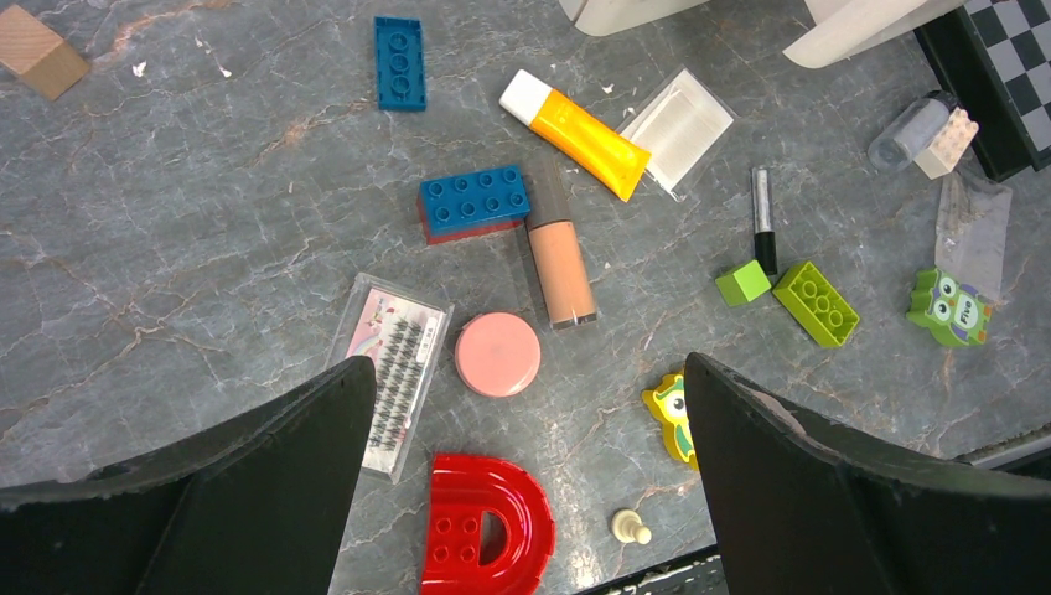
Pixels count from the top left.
Q: If the pink disc at pixel column 497, row 343 were nudged slightly to the left from the camera's view, would the pink disc at pixel column 497, row 343 and the green cube at pixel column 743, row 284 end up closer together or further apart?
A: further apart
Q: Which side of the pink disc at pixel column 497, row 343 needs a block so the green cube at pixel column 743, row 284 can't slide sideways into it, right or left, from the camera's view?
A: right
